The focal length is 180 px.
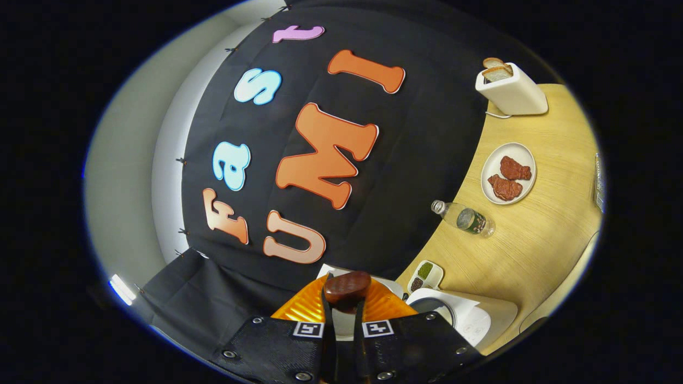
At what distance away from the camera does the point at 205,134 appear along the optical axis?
638 mm

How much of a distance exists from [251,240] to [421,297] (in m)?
0.797

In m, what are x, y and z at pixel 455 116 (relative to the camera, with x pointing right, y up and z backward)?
(0.451, 0.345, -0.524)

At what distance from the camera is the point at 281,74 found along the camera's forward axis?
53.4cm

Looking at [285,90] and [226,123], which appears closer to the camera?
[285,90]

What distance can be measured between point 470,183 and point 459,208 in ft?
0.873

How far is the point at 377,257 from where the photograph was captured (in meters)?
0.738

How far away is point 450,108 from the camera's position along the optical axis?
1.695 ft

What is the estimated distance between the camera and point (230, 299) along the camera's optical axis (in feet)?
2.048

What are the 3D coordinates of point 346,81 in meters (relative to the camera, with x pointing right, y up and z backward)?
(0.017, 0.469, -0.531)

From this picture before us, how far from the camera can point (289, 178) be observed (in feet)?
2.145

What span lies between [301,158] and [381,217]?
0.405m

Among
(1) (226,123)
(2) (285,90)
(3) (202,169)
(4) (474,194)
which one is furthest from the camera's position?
(3) (202,169)

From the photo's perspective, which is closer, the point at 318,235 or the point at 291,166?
the point at 291,166

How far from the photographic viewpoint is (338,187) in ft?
2.126

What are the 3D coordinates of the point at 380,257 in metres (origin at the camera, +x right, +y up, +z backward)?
(0.177, -0.341, -0.737)

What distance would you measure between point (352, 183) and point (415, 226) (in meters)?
0.337

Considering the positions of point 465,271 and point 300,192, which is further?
point 300,192

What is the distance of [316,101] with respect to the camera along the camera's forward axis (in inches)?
22.20

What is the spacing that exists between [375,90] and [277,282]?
1.150 meters

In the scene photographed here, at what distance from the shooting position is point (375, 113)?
560 mm

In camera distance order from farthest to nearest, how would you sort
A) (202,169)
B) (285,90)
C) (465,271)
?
(202,169) > (285,90) > (465,271)

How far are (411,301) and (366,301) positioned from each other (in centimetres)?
37.3
